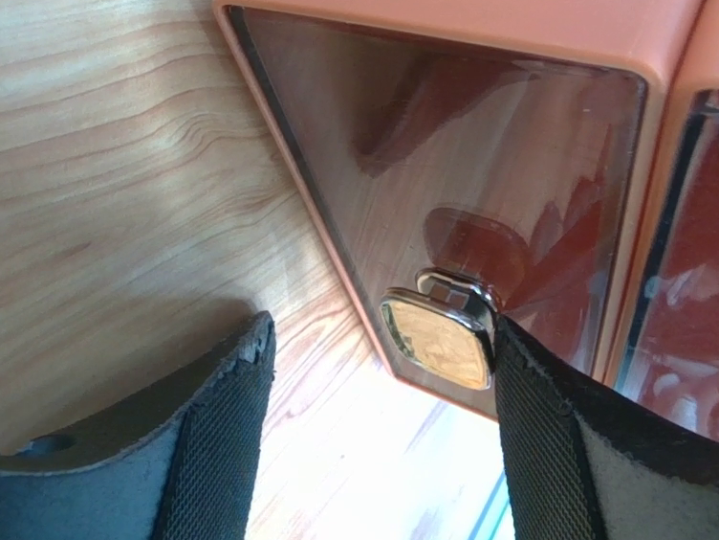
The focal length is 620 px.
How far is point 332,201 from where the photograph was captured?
5.56 inches

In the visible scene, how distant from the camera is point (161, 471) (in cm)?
7.5

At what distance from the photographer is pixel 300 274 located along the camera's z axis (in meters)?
0.163

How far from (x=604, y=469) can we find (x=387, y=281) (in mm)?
94

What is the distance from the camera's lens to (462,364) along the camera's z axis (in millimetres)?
150

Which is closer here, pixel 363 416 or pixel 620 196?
pixel 620 196

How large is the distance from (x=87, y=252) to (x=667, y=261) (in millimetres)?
93

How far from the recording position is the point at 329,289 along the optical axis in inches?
7.02

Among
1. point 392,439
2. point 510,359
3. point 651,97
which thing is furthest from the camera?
point 392,439

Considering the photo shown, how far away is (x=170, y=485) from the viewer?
0.079 metres

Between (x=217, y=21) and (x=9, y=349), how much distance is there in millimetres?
64

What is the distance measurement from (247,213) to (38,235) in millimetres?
49

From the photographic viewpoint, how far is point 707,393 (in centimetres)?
12.0

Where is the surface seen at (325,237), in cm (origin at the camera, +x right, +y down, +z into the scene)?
(-0.9, -0.8, 15.9)

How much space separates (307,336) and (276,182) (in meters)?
0.053

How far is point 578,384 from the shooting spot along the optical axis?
100 millimetres

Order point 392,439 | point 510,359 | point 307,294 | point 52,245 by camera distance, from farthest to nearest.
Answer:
1. point 392,439
2. point 307,294
3. point 510,359
4. point 52,245

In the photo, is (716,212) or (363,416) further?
(363,416)

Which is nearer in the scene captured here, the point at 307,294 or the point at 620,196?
the point at 620,196

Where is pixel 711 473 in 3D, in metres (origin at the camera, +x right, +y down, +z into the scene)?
(0.035, 0.020, 0.060)

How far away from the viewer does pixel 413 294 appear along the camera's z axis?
14.0cm

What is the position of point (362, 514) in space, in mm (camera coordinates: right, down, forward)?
(2, 103, 267)

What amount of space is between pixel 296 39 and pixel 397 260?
0.207ft
